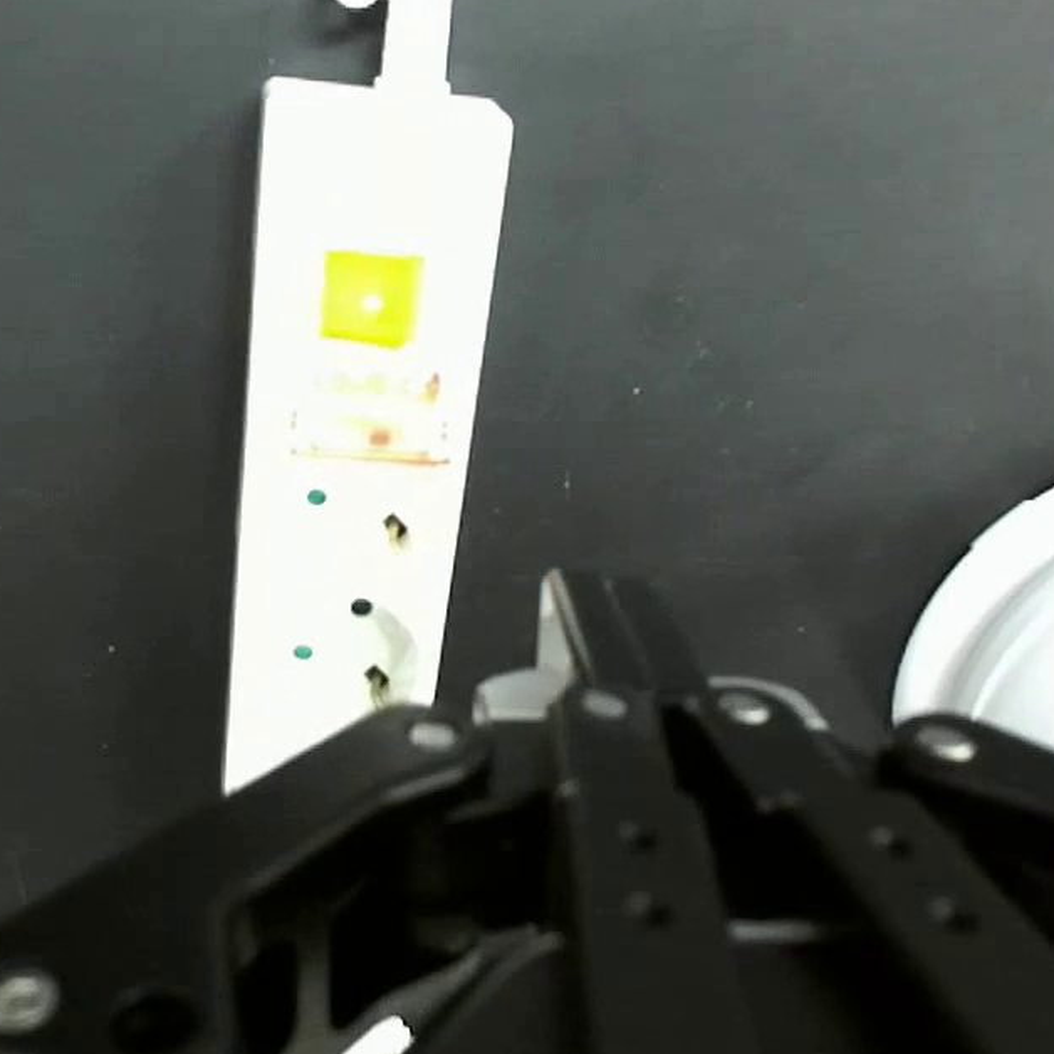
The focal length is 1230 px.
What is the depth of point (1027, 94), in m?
0.295
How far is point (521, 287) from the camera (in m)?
0.301
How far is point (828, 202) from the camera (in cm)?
30.1
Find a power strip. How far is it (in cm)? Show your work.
Position in the image: (381, 156)
Endpoints: (250, 346), (480, 359)
Apparent size = sqrt((480 - 250)^2 + (359 - 346)^2) = 230 px
Actual size ≈ 5.3 cm
Distance = focal length * actual size / apparent size = 1230 * 5.3 / 230 = 28.3 cm
